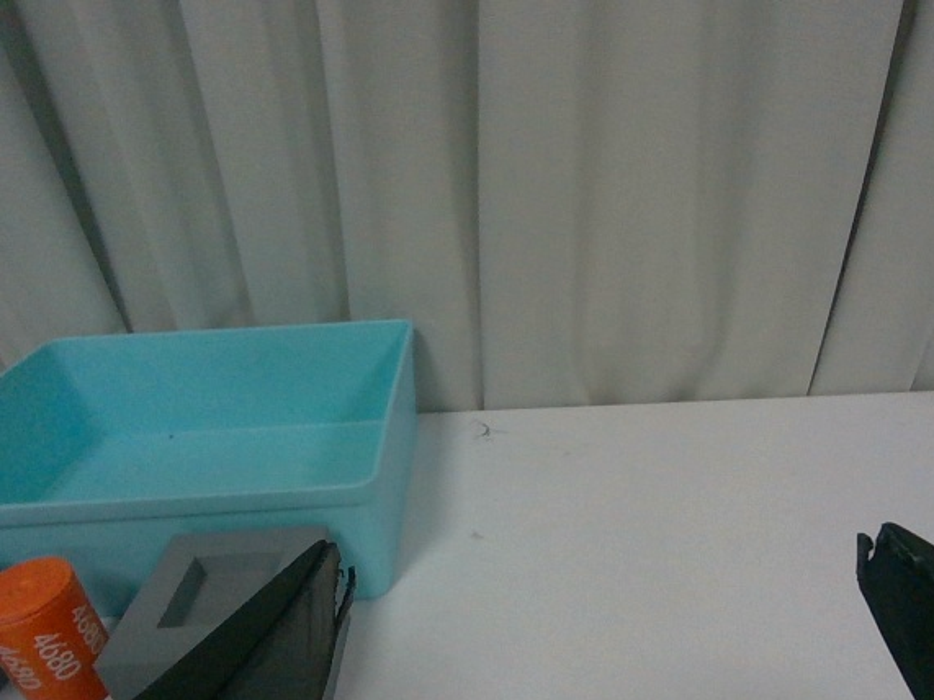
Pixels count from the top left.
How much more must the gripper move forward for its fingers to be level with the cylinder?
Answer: 154 millimetres from the fingertips.
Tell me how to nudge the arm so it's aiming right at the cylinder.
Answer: 255 millimetres to the left and 205 millimetres down in the tool frame.
